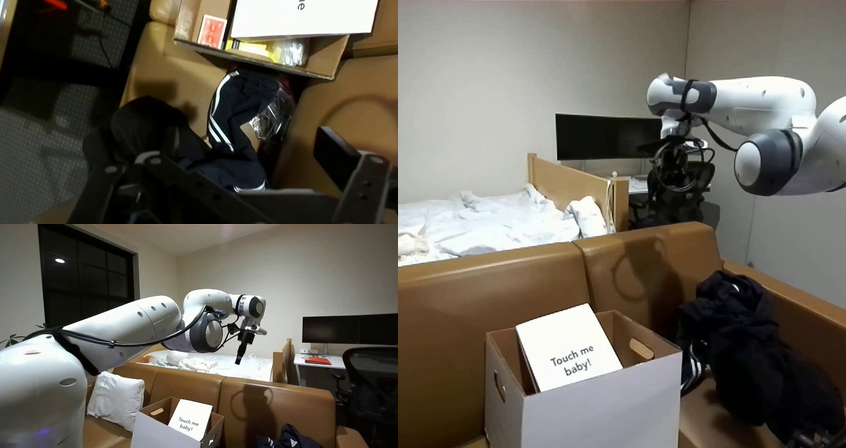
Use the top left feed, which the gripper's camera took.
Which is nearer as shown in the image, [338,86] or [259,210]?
[259,210]

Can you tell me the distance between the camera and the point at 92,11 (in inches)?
52.14

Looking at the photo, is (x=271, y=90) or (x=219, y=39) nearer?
(x=271, y=90)

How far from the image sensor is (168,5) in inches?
30.14

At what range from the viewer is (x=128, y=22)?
1278mm

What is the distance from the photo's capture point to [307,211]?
0.284 ft

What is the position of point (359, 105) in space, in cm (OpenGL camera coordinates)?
(26.4, 1.0, -41.2)

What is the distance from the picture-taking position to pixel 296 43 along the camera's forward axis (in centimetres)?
59.7

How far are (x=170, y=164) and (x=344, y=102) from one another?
16.99 inches

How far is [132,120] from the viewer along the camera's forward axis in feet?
1.975

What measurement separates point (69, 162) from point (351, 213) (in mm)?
1533

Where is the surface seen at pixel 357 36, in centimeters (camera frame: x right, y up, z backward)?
(29.8, 14.3, -47.4)

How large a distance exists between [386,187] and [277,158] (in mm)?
597

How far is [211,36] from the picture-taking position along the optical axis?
709 millimetres

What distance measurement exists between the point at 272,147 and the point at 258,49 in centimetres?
26.3

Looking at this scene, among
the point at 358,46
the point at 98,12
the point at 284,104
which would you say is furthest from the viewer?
the point at 98,12

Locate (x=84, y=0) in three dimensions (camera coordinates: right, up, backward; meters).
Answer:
(-0.599, 0.582, -1.332)

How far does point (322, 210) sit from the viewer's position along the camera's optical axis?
88mm

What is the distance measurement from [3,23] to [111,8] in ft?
2.755

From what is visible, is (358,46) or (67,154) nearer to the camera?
(358,46)

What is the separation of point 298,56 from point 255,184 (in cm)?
32.0

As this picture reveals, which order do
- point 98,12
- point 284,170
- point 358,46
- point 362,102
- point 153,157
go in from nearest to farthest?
1. point 153,157
2. point 362,102
3. point 358,46
4. point 284,170
5. point 98,12
